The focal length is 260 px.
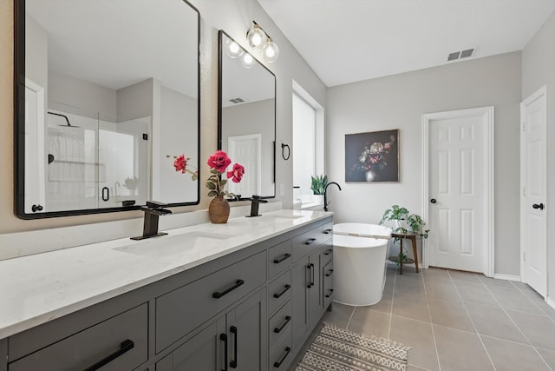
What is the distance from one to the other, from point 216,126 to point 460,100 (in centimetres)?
330

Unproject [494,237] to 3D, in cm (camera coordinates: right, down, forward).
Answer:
(270, 65, 317)

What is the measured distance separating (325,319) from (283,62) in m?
2.52

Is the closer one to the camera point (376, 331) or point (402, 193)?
point (376, 331)

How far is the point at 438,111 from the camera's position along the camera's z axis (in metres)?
3.45

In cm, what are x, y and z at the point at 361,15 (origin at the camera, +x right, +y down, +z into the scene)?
(79, -161, 242)

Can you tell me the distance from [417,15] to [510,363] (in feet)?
9.42

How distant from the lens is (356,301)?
2.45m

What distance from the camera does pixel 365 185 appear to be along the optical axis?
389 cm

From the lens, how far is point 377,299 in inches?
98.9

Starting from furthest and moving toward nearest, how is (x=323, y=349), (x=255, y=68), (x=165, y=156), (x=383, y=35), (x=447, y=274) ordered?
(x=447, y=274) > (x=383, y=35) > (x=255, y=68) > (x=323, y=349) > (x=165, y=156)

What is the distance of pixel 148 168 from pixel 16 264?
0.65 metres

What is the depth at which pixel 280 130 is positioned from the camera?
2.58 metres

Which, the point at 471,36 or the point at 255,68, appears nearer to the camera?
the point at 255,68

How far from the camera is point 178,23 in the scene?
1.48 metres

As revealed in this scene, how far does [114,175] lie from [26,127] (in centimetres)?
33

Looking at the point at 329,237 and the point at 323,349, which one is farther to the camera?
the point at 329,237

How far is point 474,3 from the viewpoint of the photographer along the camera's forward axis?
2.27 metres

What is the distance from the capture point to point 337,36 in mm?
2775

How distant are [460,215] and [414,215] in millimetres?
547

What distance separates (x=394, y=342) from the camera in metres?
1.88

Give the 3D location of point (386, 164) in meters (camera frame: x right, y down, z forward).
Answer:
(1.59, -0.30, 3.73)

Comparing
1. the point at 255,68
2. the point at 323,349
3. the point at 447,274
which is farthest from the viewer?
the point at 447,274
